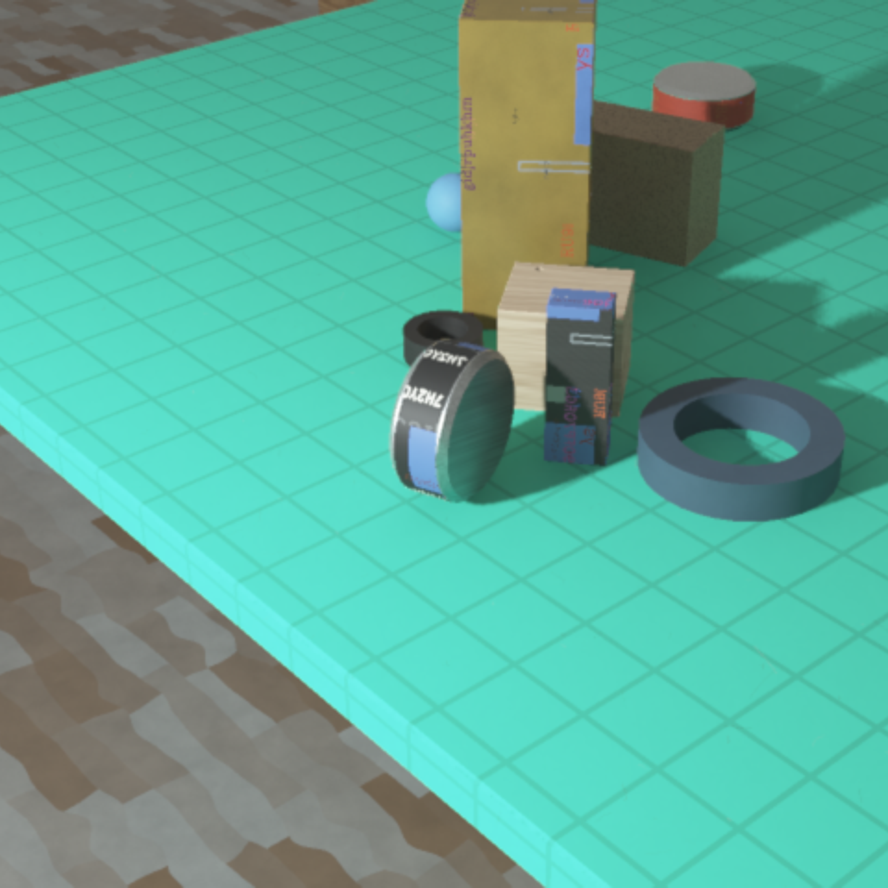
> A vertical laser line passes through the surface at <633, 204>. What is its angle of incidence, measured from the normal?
roughly 90 deg
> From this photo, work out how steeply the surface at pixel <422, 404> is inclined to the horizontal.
roughly 50 deg
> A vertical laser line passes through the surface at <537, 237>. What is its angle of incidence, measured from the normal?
roughly 90 deg
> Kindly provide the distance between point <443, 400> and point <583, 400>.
roughly 10 cm
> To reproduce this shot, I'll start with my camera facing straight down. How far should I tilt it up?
roughly 58 deg
